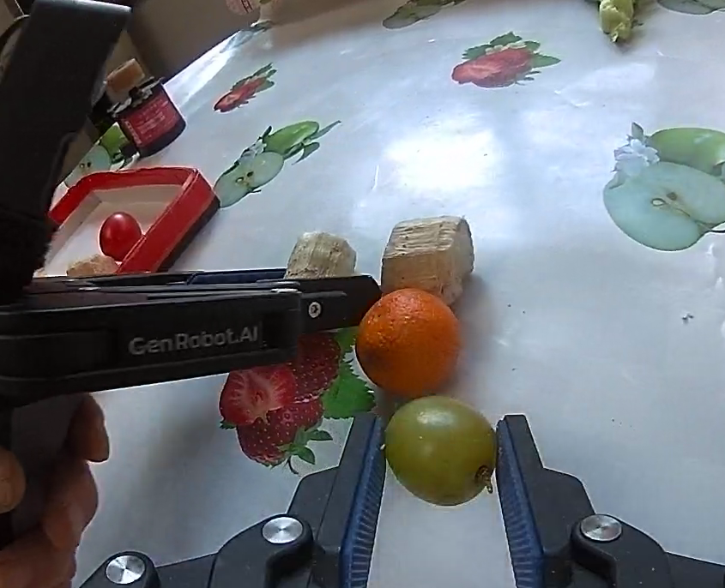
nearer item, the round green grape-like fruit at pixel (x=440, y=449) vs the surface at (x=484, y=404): the round green grape-like fruit at pixel (x=440, y=449)
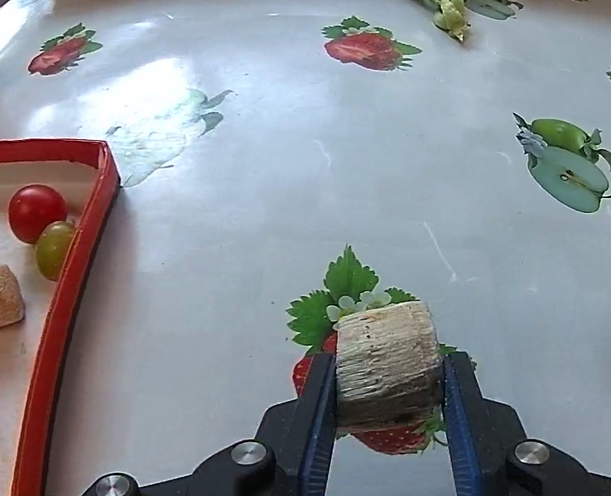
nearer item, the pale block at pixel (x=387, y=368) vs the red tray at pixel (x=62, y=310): the pale block
